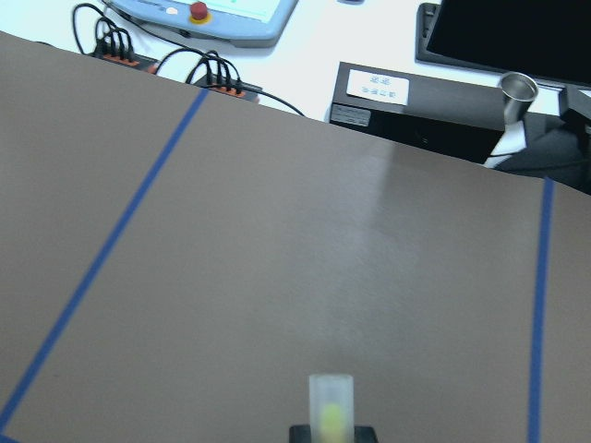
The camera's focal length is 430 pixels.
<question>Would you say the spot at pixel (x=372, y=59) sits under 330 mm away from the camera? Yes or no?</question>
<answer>no</answer>
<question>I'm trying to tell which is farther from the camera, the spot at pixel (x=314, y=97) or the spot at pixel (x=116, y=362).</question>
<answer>the spot at pixel (x=314, y=97)</answer>
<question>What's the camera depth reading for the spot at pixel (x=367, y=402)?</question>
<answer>356 mm</answer>
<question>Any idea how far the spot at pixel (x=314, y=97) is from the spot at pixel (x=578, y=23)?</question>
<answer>349 mm</answer>
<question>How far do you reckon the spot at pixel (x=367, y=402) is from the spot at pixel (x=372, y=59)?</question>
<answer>578 mm</answer>
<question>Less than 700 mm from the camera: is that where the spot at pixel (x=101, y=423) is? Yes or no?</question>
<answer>yes</answer>
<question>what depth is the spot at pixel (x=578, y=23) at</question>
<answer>453 mm</answer>
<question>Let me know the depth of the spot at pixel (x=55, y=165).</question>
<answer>465 mm</answer>
